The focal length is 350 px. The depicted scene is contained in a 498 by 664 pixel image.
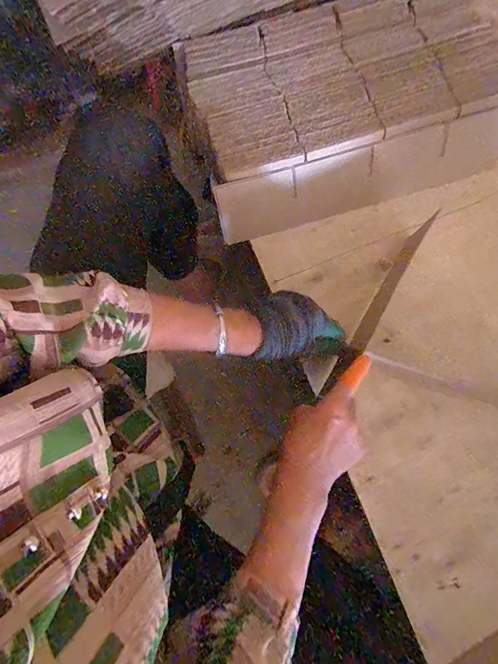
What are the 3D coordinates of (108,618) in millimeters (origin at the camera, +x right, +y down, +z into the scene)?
(-92, 184, 243)

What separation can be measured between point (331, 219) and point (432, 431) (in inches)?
14.32

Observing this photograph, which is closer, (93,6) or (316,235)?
(93,6)

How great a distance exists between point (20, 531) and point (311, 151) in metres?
0.531

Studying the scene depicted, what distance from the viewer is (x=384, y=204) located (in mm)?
579

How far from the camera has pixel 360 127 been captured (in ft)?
1.641

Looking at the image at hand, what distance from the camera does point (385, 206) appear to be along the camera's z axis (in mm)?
580

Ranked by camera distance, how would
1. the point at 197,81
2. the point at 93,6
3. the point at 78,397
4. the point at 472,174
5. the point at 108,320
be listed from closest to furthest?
1. the point at 78,397
2. the point at 108,320
3. the point at 93,6
4. the point at 197,81
5. the point at 472,174

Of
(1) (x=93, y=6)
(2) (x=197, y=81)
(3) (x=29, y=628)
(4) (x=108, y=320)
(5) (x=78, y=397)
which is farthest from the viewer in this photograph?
(2) (x=197, y=81)

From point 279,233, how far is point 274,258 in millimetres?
45

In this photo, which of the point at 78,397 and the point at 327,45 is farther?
the point at 327,45

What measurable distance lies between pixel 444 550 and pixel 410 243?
1.494 ft

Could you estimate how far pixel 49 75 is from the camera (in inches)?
17.66

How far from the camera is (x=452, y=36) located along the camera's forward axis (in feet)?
1.644

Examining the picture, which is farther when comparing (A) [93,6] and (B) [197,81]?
(B) [197,81]

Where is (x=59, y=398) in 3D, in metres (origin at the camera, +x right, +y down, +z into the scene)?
(-0.144, 0.049, 0.267)

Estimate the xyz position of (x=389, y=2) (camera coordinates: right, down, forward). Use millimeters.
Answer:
(217, -512, 508)

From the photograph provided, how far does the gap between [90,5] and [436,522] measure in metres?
0.826

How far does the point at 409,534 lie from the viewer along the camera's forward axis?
53.8 centimetres

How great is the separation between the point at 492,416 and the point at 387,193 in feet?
1.255

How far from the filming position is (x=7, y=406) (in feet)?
0.730

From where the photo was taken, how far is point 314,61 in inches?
19.81

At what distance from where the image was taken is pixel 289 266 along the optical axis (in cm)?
57.3
